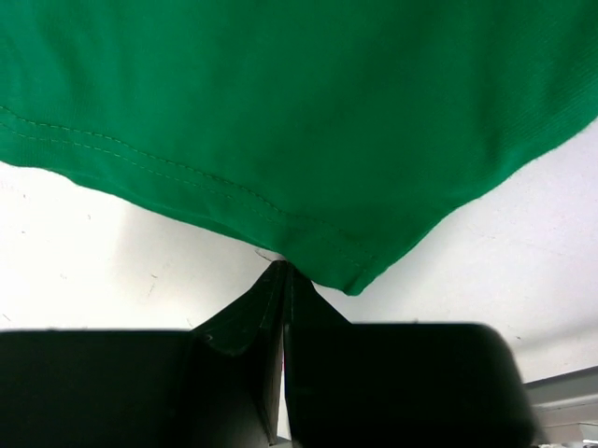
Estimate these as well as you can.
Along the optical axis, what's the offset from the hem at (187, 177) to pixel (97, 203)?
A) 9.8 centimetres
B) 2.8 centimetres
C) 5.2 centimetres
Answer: B) 2.8 centimetres
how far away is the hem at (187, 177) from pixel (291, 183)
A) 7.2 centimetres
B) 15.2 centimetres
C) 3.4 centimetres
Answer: C) 3.4 centimetres
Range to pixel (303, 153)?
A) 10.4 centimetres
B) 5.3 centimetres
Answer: A) 10.4 centimetres
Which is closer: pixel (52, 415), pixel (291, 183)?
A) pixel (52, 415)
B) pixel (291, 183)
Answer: A) pixel (52, 415)
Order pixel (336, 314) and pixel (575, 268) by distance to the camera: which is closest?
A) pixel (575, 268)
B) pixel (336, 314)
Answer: B) pixel (336, 314)
